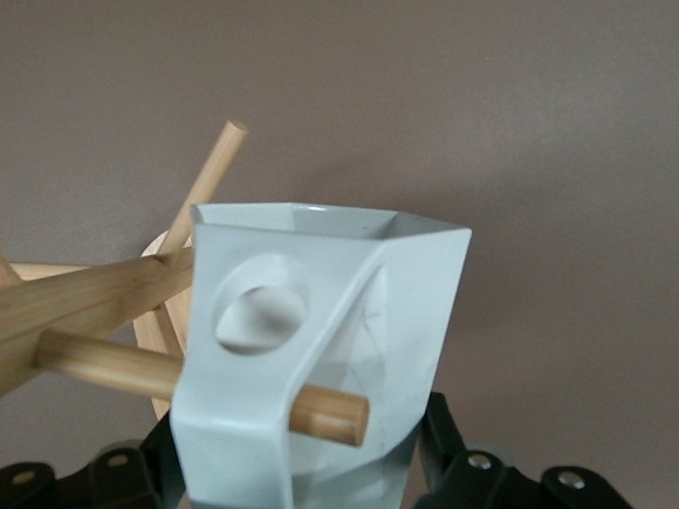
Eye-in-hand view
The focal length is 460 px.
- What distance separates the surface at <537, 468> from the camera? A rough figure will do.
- Roughly 16 in.
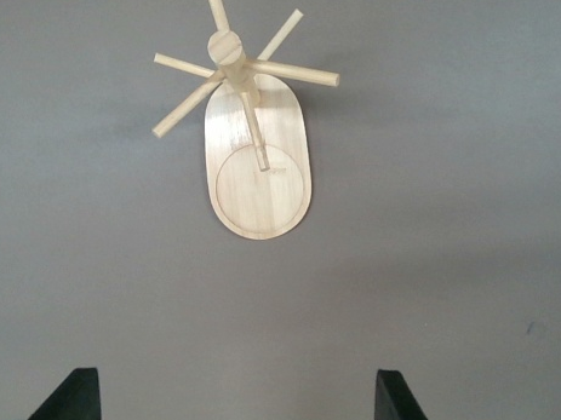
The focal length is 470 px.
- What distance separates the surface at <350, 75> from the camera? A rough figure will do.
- Roughly 24 in.
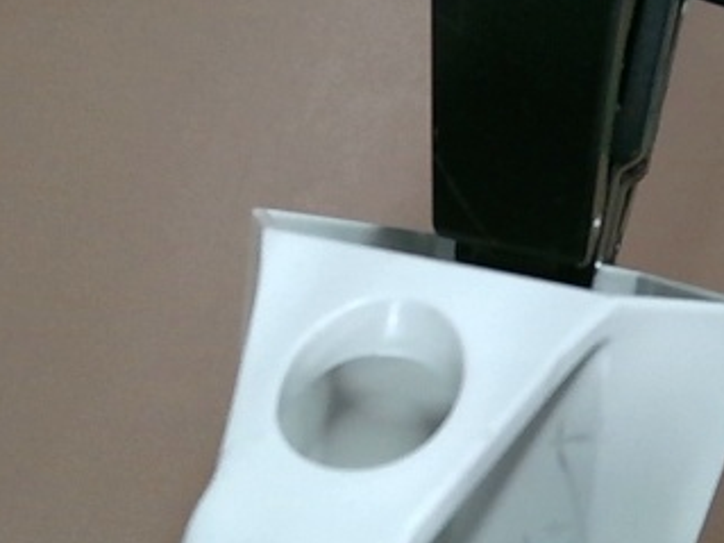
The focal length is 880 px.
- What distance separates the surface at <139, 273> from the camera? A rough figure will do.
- Roughly 22 in.
